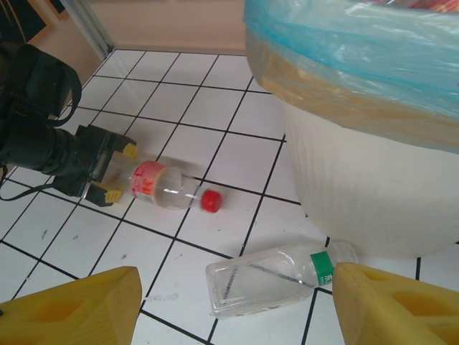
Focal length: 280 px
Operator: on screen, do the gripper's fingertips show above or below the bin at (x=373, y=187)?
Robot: Below.
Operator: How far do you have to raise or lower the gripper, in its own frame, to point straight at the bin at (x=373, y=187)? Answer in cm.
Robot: Down 2.3 cm.
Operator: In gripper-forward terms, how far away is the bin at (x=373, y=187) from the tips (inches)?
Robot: Approximately 4.2 in.
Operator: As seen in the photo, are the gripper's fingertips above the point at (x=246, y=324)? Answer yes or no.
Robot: Yes.
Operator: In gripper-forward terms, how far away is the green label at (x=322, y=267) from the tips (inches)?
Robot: Approximately 6.1 in.
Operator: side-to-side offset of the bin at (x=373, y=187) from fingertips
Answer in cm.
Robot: Right 9.9 cm.
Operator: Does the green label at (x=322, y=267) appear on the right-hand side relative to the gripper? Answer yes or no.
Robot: Yes.
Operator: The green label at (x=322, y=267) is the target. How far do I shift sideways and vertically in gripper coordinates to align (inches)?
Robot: Right 3.8 in / down 5.8 in.
